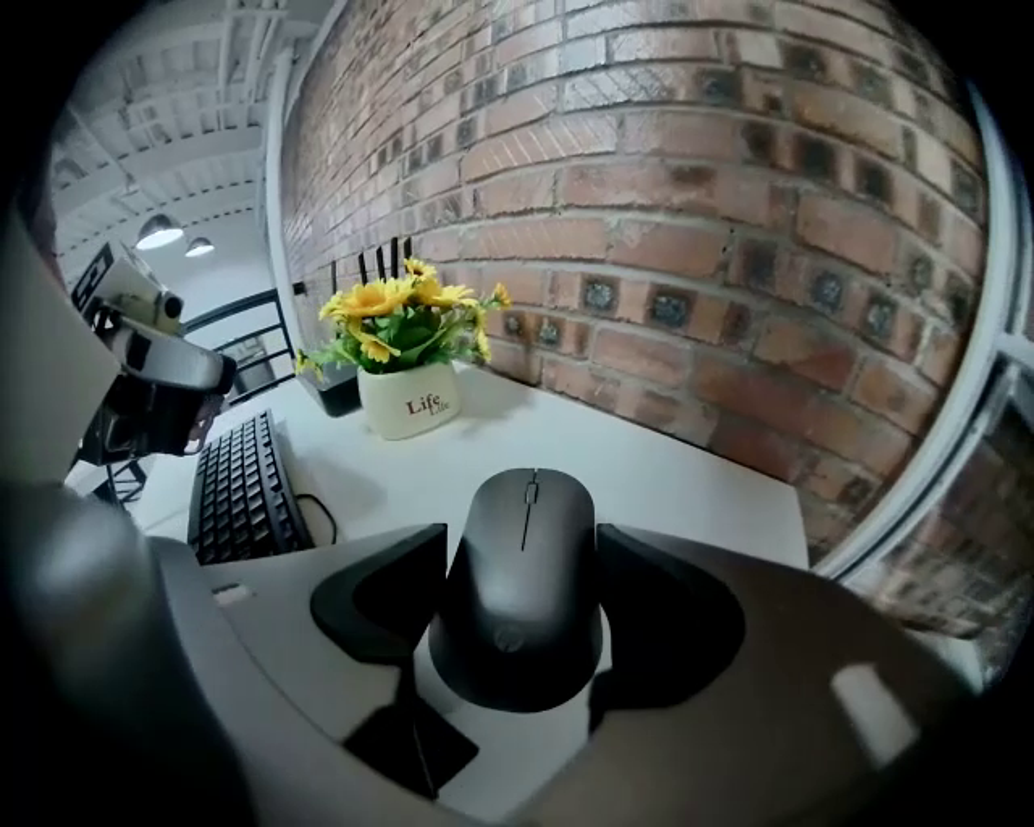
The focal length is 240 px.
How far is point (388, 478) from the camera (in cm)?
21.6
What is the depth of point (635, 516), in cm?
18.7
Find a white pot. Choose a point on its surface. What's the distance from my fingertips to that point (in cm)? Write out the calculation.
Where the fingertips would meet: pixel (504, 521), depth ≈ 10.7 cm
White pot: pixel (409, 399), depth ≈ 25.0 cm
Ahead = object depth - fingertip depth = 25.0 - 10.7 = 14.3 cm
Right of the fingertips ≈ -11.2 cm
Down from the fingertips ≈ -6.1 cm
Distance = √(ahead² + right² + down²) = √(14.3² + (-11.2)² + (-6.1)²) = 19.2 cm
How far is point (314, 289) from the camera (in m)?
1.042
